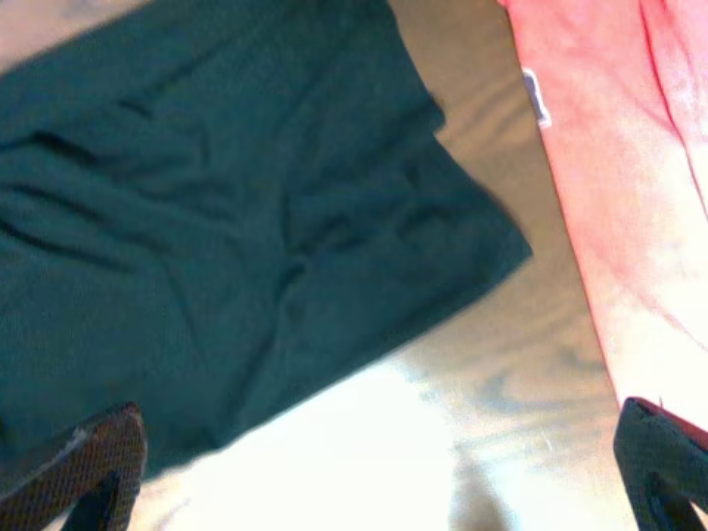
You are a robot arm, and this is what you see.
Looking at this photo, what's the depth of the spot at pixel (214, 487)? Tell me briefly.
The estimated depth of the spot at pixel (214, 487) from the camera is 42.6 cm.

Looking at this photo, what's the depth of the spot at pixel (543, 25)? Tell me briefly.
The estimated depth of the spot at pixel (543, 25) from the camera is 39.5 cm.

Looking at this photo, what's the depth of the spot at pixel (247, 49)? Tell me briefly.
The estimated depth of the spot at pixel (247, 49) from the camera is 41.2 cm.

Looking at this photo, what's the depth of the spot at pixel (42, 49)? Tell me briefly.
The estimated depth of the spot at pixel (42, 49) from the camera is 42.2 cm.

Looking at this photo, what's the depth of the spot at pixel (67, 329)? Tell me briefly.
The estimated depth of the spot at pixel (67, 329) from the camera is 42.8 cm.

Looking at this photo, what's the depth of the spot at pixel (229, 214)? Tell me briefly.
The estimated depth of the spot at pixel (229, 214) from the camera is 41.7 cm.

